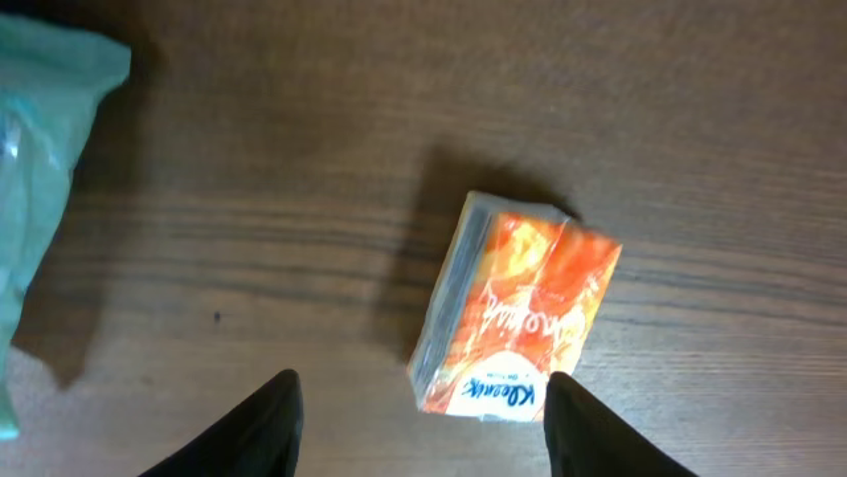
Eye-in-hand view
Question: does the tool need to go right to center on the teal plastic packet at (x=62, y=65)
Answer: no

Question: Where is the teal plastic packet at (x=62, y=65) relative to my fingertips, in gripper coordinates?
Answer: left by 9.2 centimeters; up by 6.6 centimeters; forward by 4.5 centimeters

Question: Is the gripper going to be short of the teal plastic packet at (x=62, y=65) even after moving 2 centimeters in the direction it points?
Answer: yes

